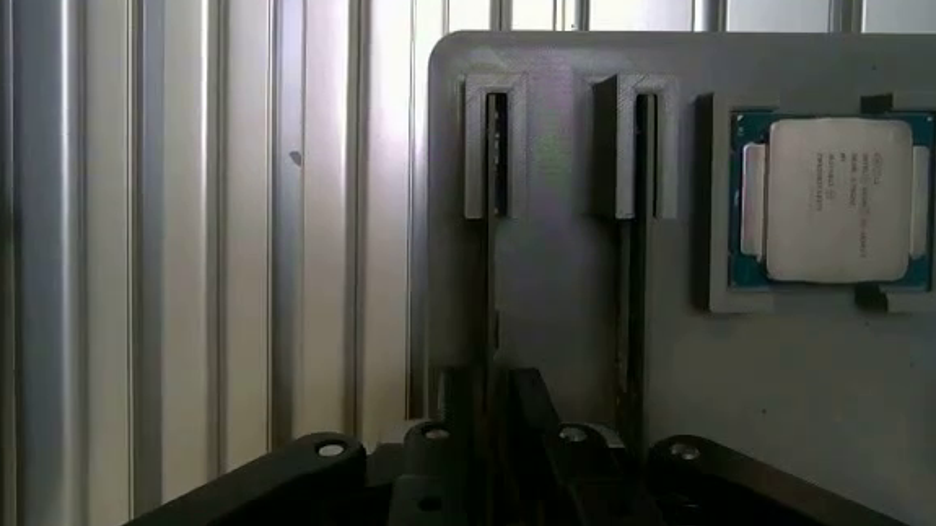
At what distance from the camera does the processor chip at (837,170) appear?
About 16.2 cm
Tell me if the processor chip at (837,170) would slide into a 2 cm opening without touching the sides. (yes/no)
No
